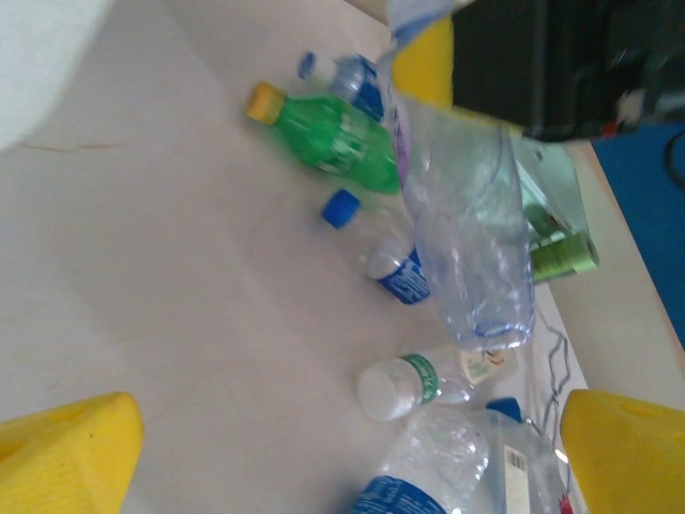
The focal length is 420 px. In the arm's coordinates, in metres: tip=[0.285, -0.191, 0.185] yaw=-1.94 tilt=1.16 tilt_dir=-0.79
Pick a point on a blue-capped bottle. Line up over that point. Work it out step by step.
Blue-capped bottle: at (377, 230)
Where the gripper would land: (109, 463)
Error right in the picture ≈ 0.143 m
Error up in the picture ≈ 0.174 m
Picture right, in the arm's axes = (cos(yaw), sin(yaw)) = (cos(-1.94), sin(-1.94)) = (-0.361, -0.933)
Picture up, in the arm's axes = (-sin(yaw), cos(yaw)) = (0.933, -0.361)
Move = error right * picture right + error up * picture up = 0.143 * (-0.361, -0.933) + 0.174 * (0.933, -0.361) = (0.111, -0.196) m
Target = tip + move = (0.285, -0.191) + (0.111, -0.196) = (0.396, -0.387) m
Length of the move = sqrt(0.111^2 + (-0.196)^2) = 0.225 m
Lined up before moving (within 0.02 m)? 0.225 >= 0.02, so no
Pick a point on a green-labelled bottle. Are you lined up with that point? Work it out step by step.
Green-labelled bottle: at (334, 138)
Where the gripper would land: (109, 463)
Error right in the picture ≈ 0.092 m
Error up in the picture ≈ 0.239 m
Picture right, in the arm's axes = (cos(yaw), sin(yaw)) = (cos(-1.94), sin(-1.94)) = (-0.361, -0.933)
Picture up, in the arm's axes = (-sin(yaw), cos(yaw)) = (0.933, -0.361)
Move = error right * picture right + error up * picture up = 0.092 * (-0.361, -0.933) + 0.239 * (0.933, -0.361) = (0.190, -0.172) m
Target = tip + move = (0.285, -0.191) + (0.190, -0.172) = (0.475, -0.363) m
Length of the move = sqrt(0.190^2 + (-0.172)^2) = 0.256 m
Lined up (within 0.02 m)? 0.256 >= 0.02, so no
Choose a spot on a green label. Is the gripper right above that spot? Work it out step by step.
Green label: at (420, 363)
Where the gripper would land: (109, 463)
Error right in the picture ≈ 0.187 m
Error up in the picture ≈ 0.076 m
Picture right, in the arm's axes = (cos(yaw), sin(yaw)) = (cos(-1.94), sin(-1.94)) = (-0.361, -0.933)
Picture up, in the arm's axes = (-sin(yaw), cos(yaw)) = (0.933, -0.361)
Move = error right * picture right + error up * picture up = 0.187 * (-0.361, -0.933) + 0.076 * (0.933, -0.361) = (0.003, -0.202) m
Target = tip + move = (0.285, -0.191) + (0.003, -0.202) = (0.288, -0.393) m
Length of the move = sqrt(0.003^2 + (-0.202)^2) = 0.202 m
Lined up (within 0.02 m)? 0.202 >= 0.02, so no
